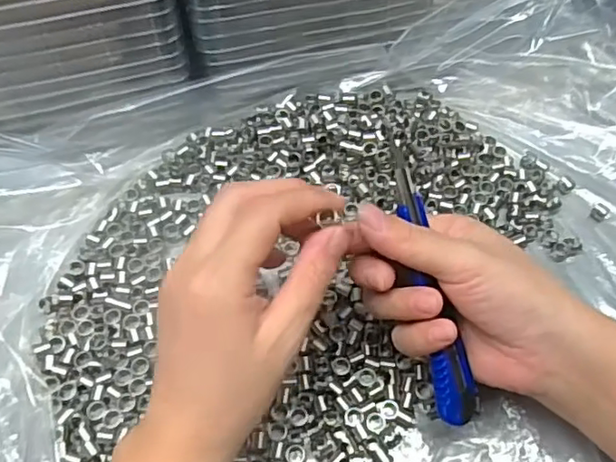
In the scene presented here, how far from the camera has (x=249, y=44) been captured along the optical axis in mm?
390

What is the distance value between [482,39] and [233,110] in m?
0.179

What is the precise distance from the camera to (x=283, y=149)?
404mm

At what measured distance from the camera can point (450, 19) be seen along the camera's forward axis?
40.0cm

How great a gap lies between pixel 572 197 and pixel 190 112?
266 millimetres

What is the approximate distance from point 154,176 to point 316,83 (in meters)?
0.129

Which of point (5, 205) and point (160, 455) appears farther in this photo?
point (5, 205)

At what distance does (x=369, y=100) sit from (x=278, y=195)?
7.42 inches

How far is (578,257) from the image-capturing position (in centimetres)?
36.6

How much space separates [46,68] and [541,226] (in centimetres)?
31.9

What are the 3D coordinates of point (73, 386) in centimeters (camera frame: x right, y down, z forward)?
(-12.8, 8.5, 33.6)

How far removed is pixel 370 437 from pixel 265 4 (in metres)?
0.258

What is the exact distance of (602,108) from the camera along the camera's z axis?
1.328ft

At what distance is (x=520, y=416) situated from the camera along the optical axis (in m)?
0.322

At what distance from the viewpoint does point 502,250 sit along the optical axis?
27.0cm

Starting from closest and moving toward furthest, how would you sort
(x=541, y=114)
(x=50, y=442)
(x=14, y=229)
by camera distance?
(x=50, y=442), (x=14, y=229), (x=541, y=114)

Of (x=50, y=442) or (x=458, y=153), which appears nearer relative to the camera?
(x=50, y=442)

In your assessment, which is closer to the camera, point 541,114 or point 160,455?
point 160,455

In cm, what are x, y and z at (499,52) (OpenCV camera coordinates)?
(13.1, -12.2, 40.0)

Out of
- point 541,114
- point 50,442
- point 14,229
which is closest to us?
point 50,442

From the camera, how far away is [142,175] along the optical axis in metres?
0.408

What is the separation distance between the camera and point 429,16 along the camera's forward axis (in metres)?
0.401

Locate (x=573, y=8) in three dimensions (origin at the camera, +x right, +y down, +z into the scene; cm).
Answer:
(17.3, -14.5, 37.8)
